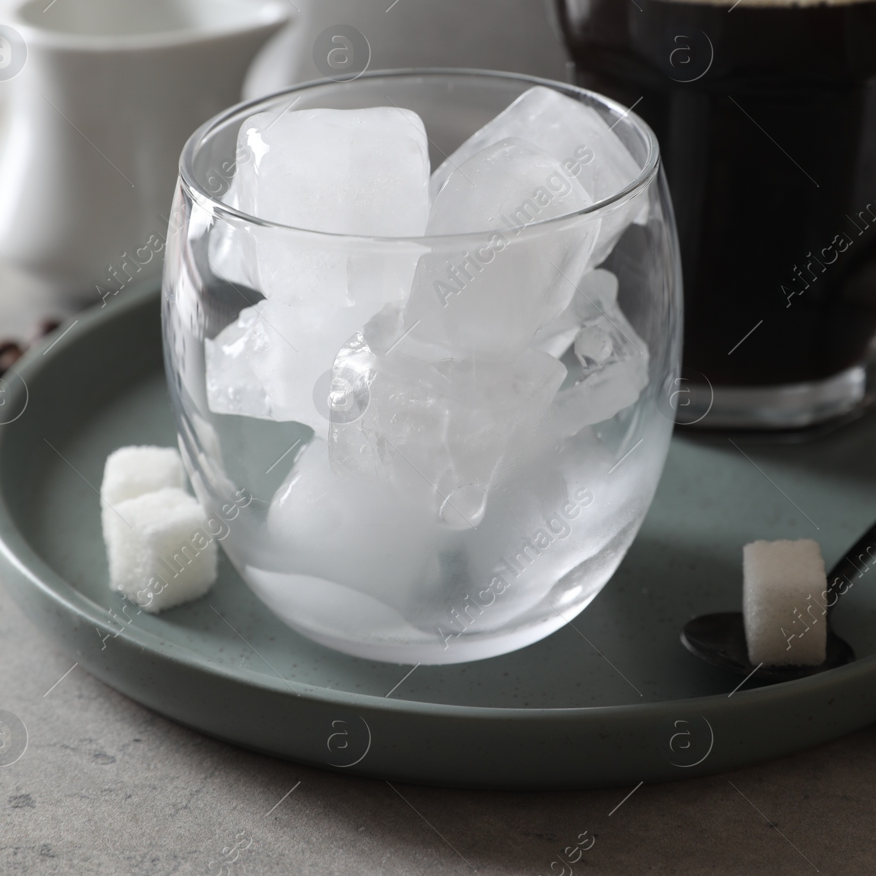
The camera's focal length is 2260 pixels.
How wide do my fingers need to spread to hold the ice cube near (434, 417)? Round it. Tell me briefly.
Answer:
3 cm wide.
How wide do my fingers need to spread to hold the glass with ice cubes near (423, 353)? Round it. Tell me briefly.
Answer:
8 cm wide.
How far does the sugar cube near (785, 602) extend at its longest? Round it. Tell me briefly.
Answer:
It comes to about 2 cm.
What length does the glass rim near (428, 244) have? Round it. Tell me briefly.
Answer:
Approximately 8 cm.
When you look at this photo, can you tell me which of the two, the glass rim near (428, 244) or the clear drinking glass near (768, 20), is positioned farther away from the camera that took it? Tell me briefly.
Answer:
It would be the clear drinking glass.
